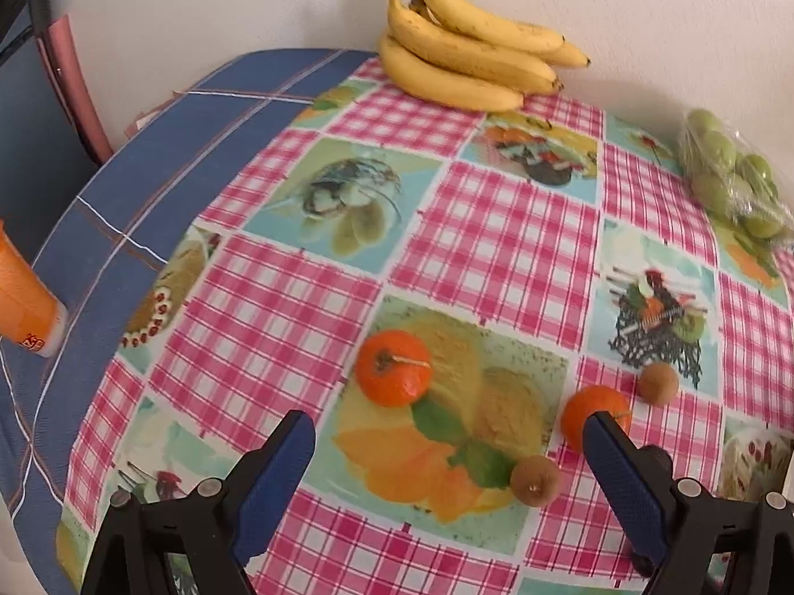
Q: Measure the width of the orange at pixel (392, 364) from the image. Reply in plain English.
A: Best guess: 3.5 centimetres.
